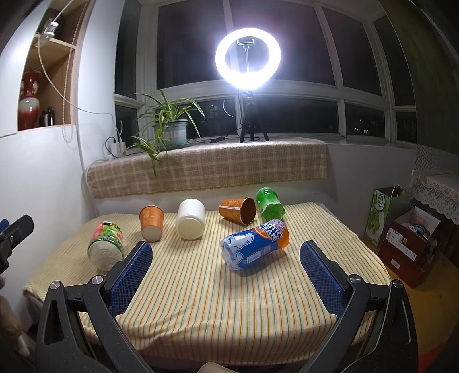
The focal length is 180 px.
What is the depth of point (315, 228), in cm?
39.0
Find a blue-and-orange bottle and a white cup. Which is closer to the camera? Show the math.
Blue-and-orange bottle: pixel (255, 248), depth ≈ 28.5 cm
White cup: pixel (191, 219), depth ≈ 38.1 cm
Comparison: 28.5 < 38.1
Answer: blue-and-orange bottle
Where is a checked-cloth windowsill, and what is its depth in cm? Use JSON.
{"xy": [209, 169], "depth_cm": 55.0}
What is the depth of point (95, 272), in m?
0.28
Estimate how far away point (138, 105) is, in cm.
107.0
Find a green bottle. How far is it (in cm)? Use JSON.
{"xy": [270, 204], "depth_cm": 42.9}
